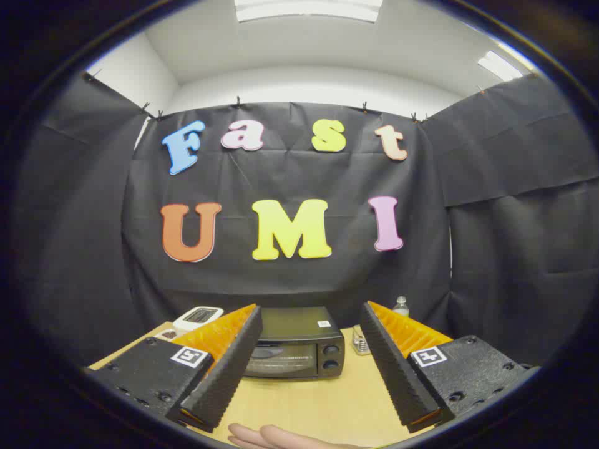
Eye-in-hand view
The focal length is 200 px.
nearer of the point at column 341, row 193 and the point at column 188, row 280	point at column 188, row 280
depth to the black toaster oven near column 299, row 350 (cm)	36.7
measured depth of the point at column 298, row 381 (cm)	37.6
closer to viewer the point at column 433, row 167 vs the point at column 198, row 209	point at column 198, row 209
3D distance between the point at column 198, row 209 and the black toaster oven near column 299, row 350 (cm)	81.2
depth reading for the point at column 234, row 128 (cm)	104.7
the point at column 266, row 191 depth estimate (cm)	96.0
